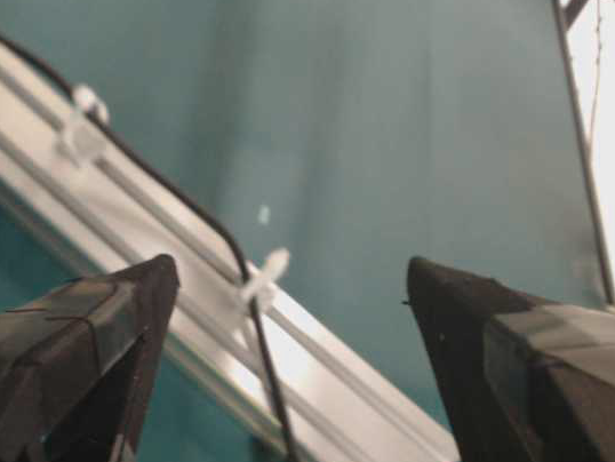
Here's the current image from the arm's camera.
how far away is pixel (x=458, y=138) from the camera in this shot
Roughly 539 mm
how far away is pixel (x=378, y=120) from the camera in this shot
Roughly 520 mm
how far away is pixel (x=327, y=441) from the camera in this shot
Roughly 352 mm
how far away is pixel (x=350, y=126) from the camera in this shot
Roughly 506 mm
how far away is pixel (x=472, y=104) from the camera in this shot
Roughly 566 mm
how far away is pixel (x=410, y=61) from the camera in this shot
Roughly 567 mm
